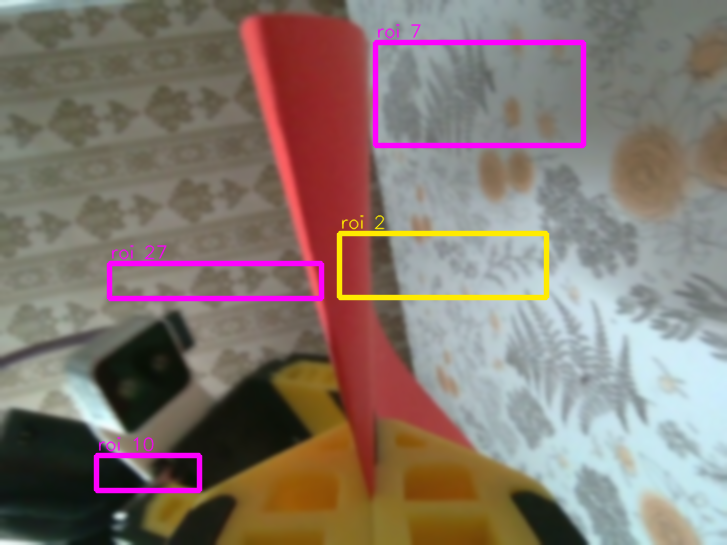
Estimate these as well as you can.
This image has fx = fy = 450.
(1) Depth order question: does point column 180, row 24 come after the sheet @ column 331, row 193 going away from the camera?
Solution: yes
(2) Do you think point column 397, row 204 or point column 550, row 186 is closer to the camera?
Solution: point column 550, row 186
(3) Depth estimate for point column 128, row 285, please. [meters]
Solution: 0.699
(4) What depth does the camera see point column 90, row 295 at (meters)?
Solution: 0.690
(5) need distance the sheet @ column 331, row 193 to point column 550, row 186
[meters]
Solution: 0.251
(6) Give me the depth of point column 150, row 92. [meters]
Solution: 0.671
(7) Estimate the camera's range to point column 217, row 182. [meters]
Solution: 0.705
